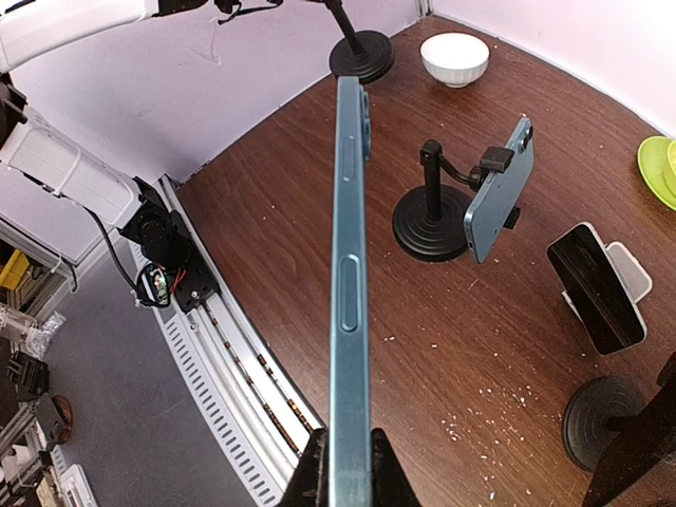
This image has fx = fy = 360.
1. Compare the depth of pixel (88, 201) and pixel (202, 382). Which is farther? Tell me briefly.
Of the pair pixel (88, 201) and pixel (202, 382), the one farther out is pixel (202, 382).
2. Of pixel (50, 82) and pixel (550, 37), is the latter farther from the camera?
yes
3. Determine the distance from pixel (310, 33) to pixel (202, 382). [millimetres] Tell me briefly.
The actual distance between pixel (310, 33) and pixel (202, 382) is close to 670mm.
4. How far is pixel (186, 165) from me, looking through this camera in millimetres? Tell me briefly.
Relative to the camera, pixel (186, 165) sits at a depth of 679mm.
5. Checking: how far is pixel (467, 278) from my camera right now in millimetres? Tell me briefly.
The estimated depth of pixel (467, 278) from the camera is 419mm.
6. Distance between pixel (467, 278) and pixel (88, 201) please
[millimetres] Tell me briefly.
The 3D distance between pixel (467, 278) and pixel (88, 201) comes to 468mm.
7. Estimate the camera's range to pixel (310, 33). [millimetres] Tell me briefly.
The camera sees pixel (310, 33) at a depth of 644mm.
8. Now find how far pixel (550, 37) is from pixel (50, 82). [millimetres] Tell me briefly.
Pixel (550, 37) lies at a distance from pixel (50, 82) of about 897mm.
